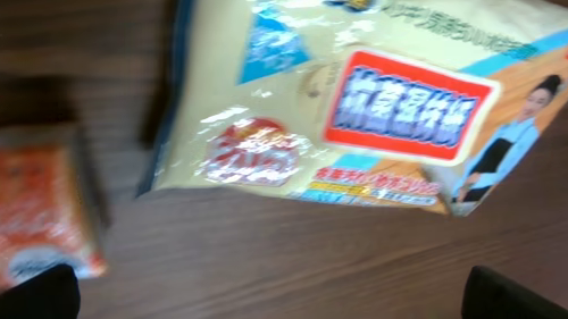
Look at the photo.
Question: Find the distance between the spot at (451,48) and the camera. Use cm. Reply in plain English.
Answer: It's about 16.2 cm away.

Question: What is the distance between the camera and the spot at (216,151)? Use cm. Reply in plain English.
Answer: It's about 15.7 cm away.

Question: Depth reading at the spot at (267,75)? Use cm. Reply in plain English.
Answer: The camera is 14.4 cm from the spot at (267,75).

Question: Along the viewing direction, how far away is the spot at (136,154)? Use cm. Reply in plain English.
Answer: 17.8 cm, roughly.

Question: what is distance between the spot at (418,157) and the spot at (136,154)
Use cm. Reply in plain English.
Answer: About 14.2 cm.

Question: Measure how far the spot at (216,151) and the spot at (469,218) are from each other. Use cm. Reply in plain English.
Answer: About 22.2 cm.

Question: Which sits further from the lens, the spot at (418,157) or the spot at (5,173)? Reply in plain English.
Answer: The spot at (418,157) is the more distant one.

